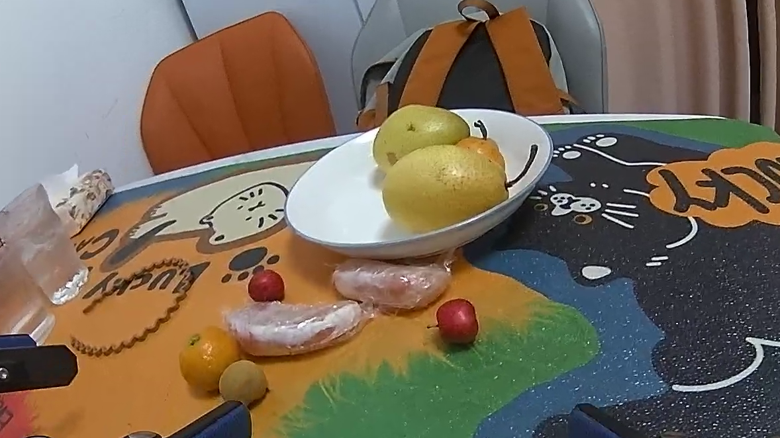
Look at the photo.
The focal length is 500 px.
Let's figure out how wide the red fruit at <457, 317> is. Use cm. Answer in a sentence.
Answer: The estimated width of the red fruit at <457, 317> is 2.1 centimeters.
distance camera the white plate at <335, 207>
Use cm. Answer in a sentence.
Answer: Seen from the camera, the white plate at <335, 207> lies at a depth of 39.8 centimeters.
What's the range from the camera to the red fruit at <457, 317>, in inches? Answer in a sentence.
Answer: The estimated depth of the red fruit at <457, 317> from the camera is 10.1 inches.
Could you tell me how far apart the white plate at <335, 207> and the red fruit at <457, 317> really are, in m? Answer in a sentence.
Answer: The segment joining the white plate at <335, 207> and the red fruit at <457, 317> has a length of 0.183 meters.
